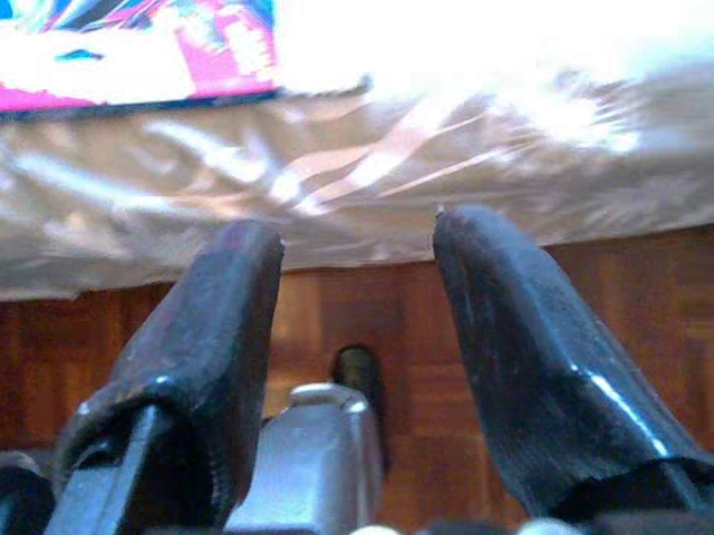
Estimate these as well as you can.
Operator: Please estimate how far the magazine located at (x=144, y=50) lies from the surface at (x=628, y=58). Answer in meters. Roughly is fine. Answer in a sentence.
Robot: It comes to 0.26 meters.
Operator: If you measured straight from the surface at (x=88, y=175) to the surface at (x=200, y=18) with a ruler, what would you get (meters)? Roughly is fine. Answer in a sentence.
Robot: I get 0.12 meters.
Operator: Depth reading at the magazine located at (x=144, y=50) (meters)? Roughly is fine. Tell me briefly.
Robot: 0.24 meters from the camera.
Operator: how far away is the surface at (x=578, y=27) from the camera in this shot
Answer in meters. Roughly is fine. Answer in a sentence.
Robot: That's 0.23 meters.
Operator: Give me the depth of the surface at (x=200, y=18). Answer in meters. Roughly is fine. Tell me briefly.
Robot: 0.24 meters, roughly.
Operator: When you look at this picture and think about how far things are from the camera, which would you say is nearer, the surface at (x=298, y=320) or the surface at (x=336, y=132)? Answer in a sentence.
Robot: The surface at (x=336, y=132) is closer.
